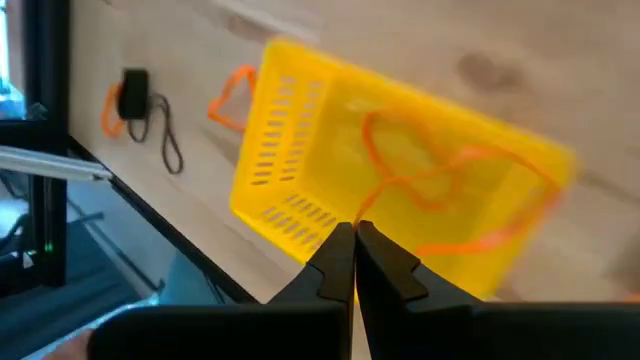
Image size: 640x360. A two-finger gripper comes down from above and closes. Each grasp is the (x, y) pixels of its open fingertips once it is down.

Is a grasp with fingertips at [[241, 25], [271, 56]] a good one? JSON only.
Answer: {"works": false, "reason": "misses"}

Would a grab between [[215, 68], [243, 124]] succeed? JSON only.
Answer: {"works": true}

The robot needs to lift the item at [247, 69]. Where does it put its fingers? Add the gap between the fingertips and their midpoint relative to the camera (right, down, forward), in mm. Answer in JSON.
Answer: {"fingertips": [[220, 81], [237, 110]], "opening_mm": 30, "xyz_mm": [-79, -69, 265]}

